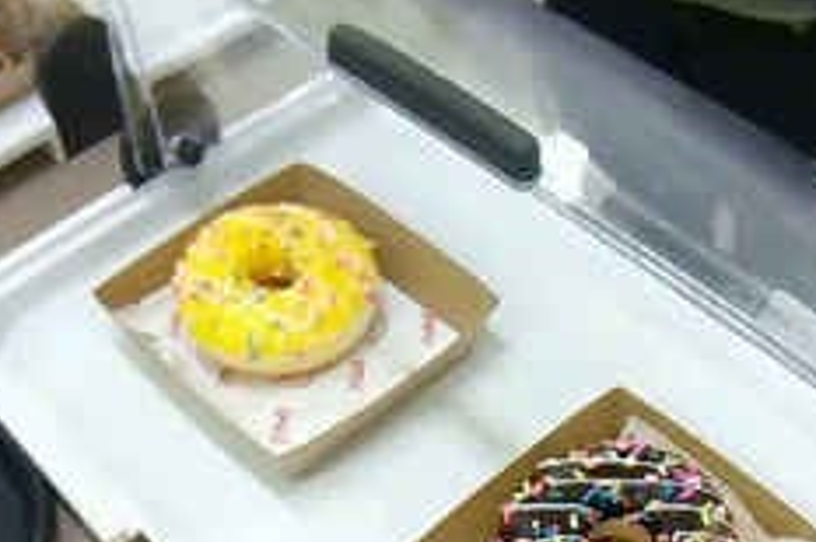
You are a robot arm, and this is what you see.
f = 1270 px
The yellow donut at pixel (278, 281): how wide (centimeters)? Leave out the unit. 9.0
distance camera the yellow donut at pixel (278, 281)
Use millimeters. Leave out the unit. 574
